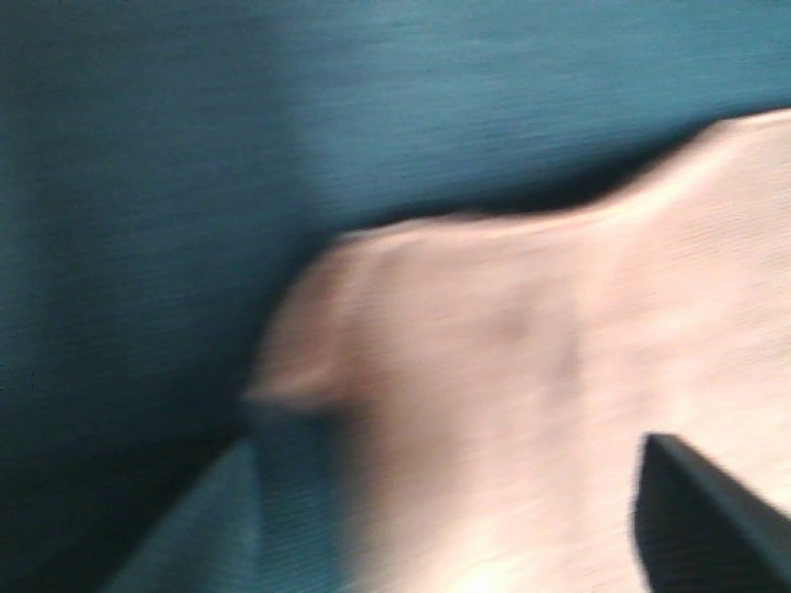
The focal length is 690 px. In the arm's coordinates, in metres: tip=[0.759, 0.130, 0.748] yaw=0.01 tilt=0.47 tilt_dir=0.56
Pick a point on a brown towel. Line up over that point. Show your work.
Brown towel: at (500, 356)
Where the gripper would land: (422, 466)
Gap right in the picture ≈ 0.017 m
Gap up in the picture ≈ 0.020 m
Picture right, in the arm's axes = (cos(yaw), sin(yaw)) = (cos(0.01), sin(0.01)) = (1.000, 0.010)
Picture up, in the arm's axes = (-sin(yaw), cos(yaw)) = (-0.010, 1.000)
Move = gap right × picture right + gap up × picture up = 0.017 × (1.000, 0.010) + 0.020 × (-0.010, 1.000) = (0.017, 0.020) m
Goal = tip + move = (0.759, 0.130) + (0.017, 0.020) = (0.776, 0.150) m
Length of the move = √(0.017² + 0.020²) = 0.026 m
Lined up already (within 0.02 m)? 0.026 ≥ 0.02, so no
